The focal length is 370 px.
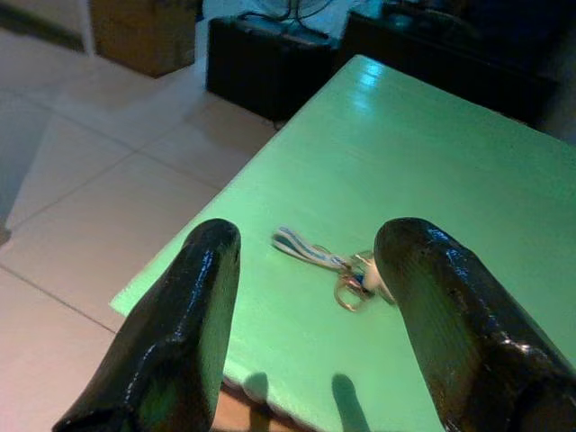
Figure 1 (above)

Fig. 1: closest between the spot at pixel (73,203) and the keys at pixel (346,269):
keys at pixel (346,269)
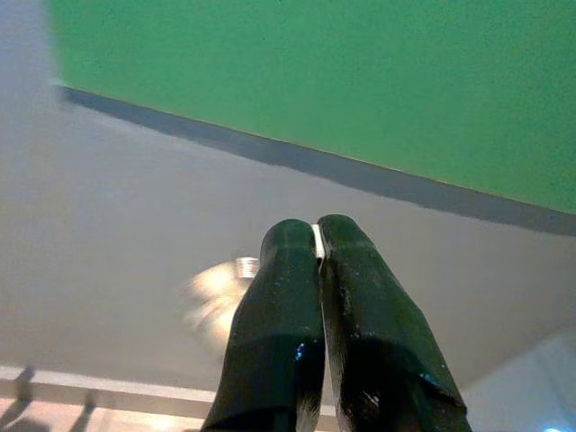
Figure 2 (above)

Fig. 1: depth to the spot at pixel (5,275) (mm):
801
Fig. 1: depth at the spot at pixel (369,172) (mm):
374
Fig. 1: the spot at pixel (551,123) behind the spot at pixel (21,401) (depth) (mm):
209
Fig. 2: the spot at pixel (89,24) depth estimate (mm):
210
